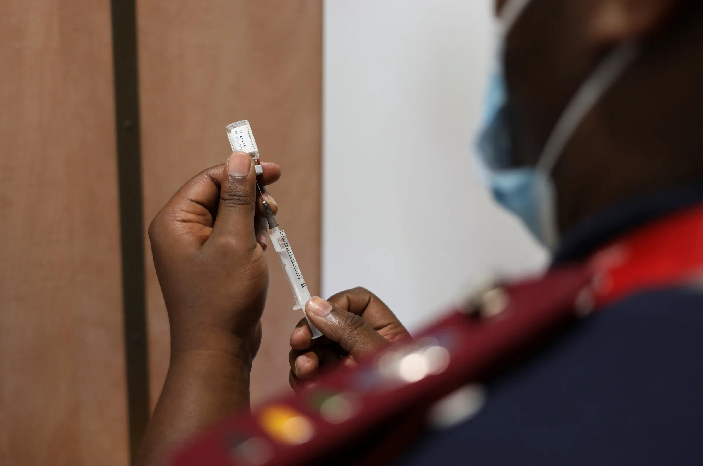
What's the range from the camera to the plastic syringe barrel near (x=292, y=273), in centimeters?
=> 48.4 cm
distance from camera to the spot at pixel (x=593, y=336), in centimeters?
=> 25.0 cm
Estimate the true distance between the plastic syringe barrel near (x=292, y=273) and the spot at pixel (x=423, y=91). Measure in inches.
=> 7.1 in
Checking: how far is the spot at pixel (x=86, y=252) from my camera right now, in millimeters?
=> 586 mm
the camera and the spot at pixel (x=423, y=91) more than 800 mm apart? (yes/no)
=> no
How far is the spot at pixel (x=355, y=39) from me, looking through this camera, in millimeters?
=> 609 mm
